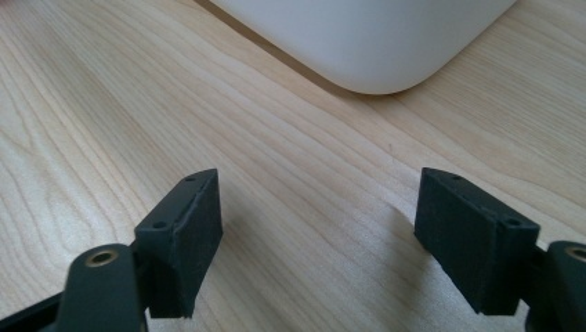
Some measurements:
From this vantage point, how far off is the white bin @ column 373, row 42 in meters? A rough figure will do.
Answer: 0.11
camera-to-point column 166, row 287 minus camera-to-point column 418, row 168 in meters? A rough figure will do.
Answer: -0.06
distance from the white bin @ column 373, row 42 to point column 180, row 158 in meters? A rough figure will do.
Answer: 0.09
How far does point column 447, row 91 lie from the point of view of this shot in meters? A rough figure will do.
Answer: 0.14
